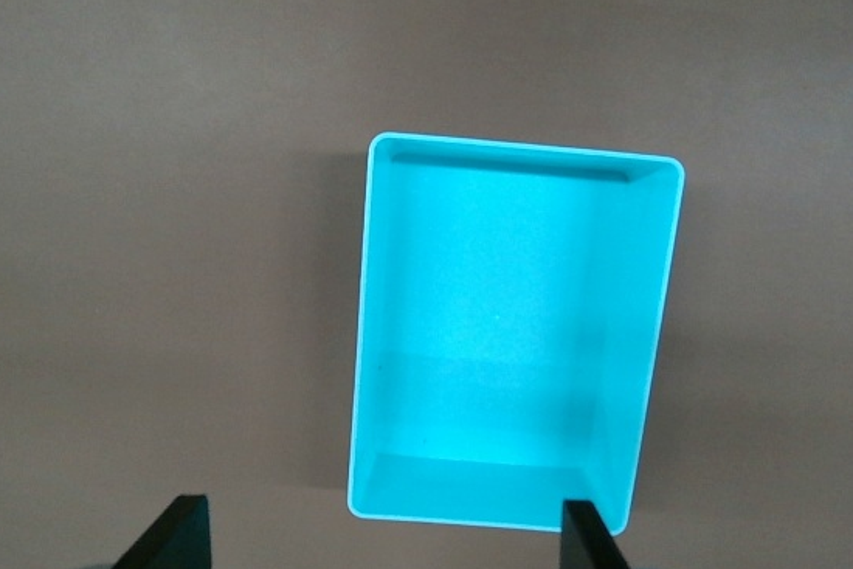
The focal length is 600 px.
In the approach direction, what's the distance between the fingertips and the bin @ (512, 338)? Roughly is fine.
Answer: Approx. 16 in.
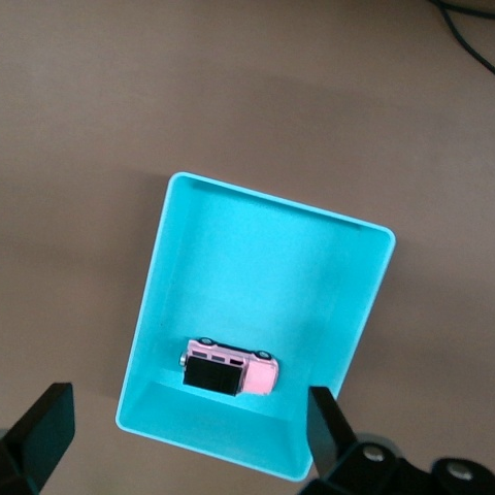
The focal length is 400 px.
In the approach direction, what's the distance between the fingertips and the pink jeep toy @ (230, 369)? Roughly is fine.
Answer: Approx. 13 in.
